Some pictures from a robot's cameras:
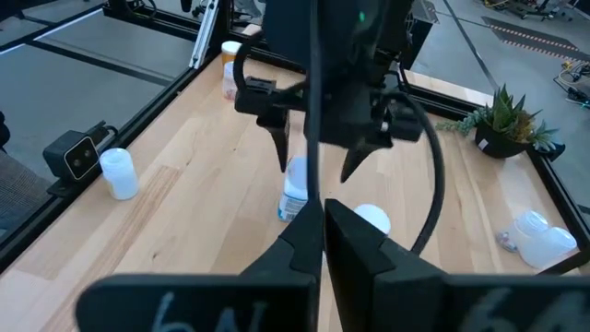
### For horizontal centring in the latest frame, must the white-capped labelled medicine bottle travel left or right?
Right.

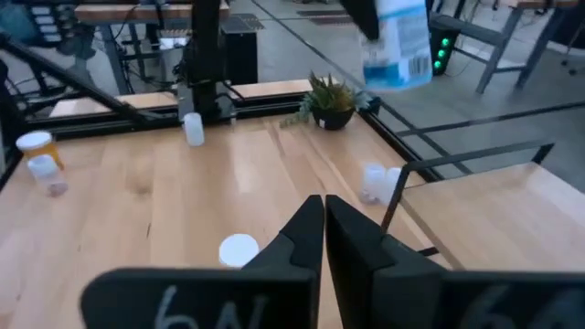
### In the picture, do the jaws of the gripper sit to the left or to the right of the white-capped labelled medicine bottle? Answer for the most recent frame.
Left.

